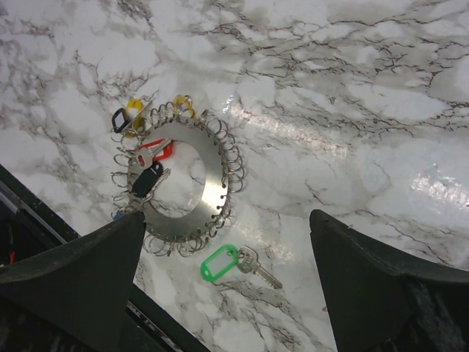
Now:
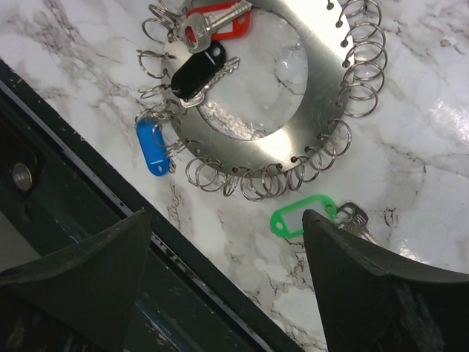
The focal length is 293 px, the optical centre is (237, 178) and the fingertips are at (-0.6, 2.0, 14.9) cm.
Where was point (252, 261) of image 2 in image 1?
[194, 305]
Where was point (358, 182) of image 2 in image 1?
[245, 232]
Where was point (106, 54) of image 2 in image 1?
[95, 177]
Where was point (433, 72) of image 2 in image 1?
[268, 161]
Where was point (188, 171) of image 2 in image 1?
[144, 244]
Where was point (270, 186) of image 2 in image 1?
[196, 244]
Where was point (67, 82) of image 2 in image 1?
[70, 199]
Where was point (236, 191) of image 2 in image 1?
[176, 252]
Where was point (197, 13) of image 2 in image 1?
[144, 147]
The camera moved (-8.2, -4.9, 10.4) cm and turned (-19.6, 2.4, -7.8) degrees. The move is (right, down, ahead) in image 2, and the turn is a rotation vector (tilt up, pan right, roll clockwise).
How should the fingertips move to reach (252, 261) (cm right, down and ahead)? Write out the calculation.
In image 1: (194, 305)
Lens distortion: small
Without the rotation = (194, 305) rotated by (19.6, -2.4, 7.8) degrees = (176, 191)
Parallax in x = 176 - 252 = -76 px
Pixels from centre = 176 - 237 = -61 px
Depth = (focal length * move right - pixels from centre * move ahead) / parallax = (293 * (-8.2) - (-61) * 10.4) / (-76) = (-2402.6 - (-634.4)) / (-76) = -1768.2 / (-76) = 23.3 cm
Right of the camera = (x - centre x) * depth / focal length = (252 - 237) * 23.3 / 293 = 1.2 cm
Down from the camera = (y - centre y) * depth / focal length = (261 - 178) * 23.3 / 293 = 6.6 cm
From the fingertips = (right, down, depth) - fingertips = (1.2, 6.6, 23.3) - (-0.6, 2.0, 14.9) = (1.8, 4.6, 8.4) cm
Between the fingers? no
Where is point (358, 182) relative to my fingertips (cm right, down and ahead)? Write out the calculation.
In image 1: (245, 232)
Lens distortion: small
Without the rotation = (245, 232) rotated by (19.6, -2.4, 7.8) degrees = (232, 131)
Parallax in x = 232 - 358 = -126 px
Pixels from centre = 232 - 237 = -5 px
Depth = (focal length * move right - pixels from centre * move ahead) / parallax = (293 * (-8.2) - (-5) * 10.4) / (-126) = (-2402.6 - (-52)) / (-126) = -2350.6 / (-126) = 18.7 cm
Right of the camera = (x - centre x) * depth / focal length = (358 - 237) * 18.7 / 293 = 7.7 cm
Down from the camera = (y - centre y) * depth / focal length = (182 - 178) * 18.7 / 293 = 0.3 cm
From the fingertips = (right, down, depth) - fingertips = (7.7, 0.3, 18.7) - (-0.6, 2.0, 14.9) = (8.3, -1.7, 3.8) cm
Between the fingers? no
